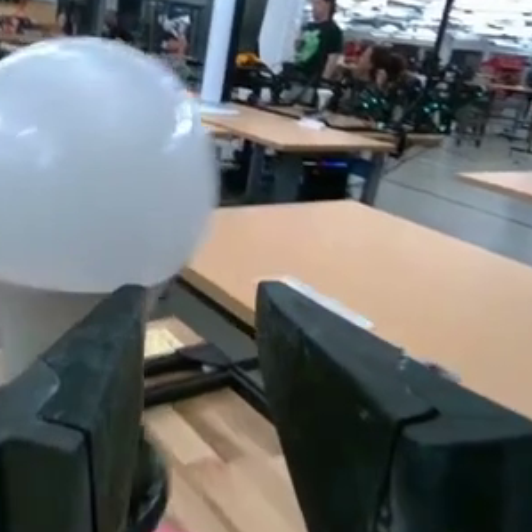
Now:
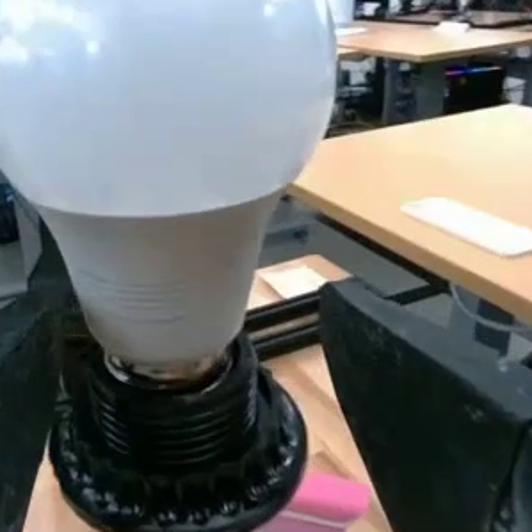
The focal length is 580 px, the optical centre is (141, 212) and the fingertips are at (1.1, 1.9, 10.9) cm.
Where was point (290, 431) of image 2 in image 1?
[154, 477]
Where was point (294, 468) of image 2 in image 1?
[157, 508]
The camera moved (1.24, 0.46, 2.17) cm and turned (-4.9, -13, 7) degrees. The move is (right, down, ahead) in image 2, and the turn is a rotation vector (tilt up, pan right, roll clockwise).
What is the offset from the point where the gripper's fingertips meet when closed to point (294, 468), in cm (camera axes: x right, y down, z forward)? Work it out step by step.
Match in image 1: (157, 508)
Lens distortion: small
With the camera's turn undone = (157, 508) rotated by (4.9, 13, -7) degrees = (322, 446)
Disparity in x = 322 - 294 = 28 px
Pixels from centre = 322 - 141 = 181 px
Depth = (focal length · move right - pixels from centre · move ahead) / disparity = (580 · 1.24 - 181 · 2.17) / 28 = (719.2 - 392.77) / 28 = 326.43 / 28 = 11.7 cm
Right of the camera = (x - centre x) · depth / focal length = (294 - 141) · 11.7 / 580 = 3.1 cm
Down from the camera = (y - centre y) · depth / focal length = (468 - 212) · 11.7 / 580 = 5.2 cm
Offset = (right, down, depth) - fingertips = (3.1, 5.2, 11.7) - (1.1, 1.9, 10.9) = (2.0, 3.3, 0.8) cm
Between the fingers? no
